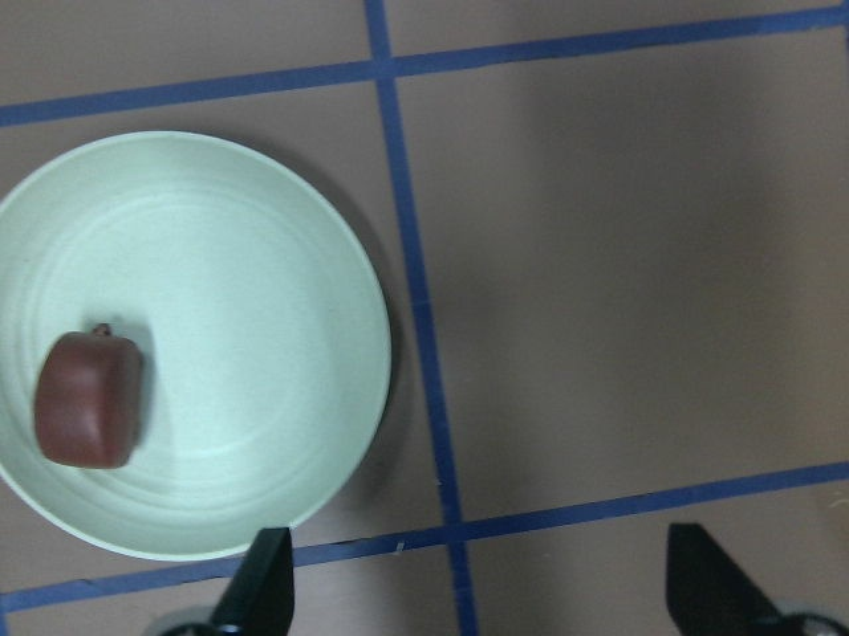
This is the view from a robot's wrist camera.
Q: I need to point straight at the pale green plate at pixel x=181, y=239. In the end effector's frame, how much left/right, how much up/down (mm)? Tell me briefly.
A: The gripper should go 134mm to the left and 82mm up.
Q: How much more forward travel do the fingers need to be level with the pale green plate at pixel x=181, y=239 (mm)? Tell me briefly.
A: About 151mm along the axis.
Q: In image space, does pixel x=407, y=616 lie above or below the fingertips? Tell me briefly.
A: In the photo, pixel x=407, y=616 is below the fingertips.
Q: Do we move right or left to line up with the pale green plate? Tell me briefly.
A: Left, judging by the image.
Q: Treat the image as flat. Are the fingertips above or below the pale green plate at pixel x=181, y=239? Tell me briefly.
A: The fingertips appear below the pale green plate at pixel x=181, y=239 in the image.
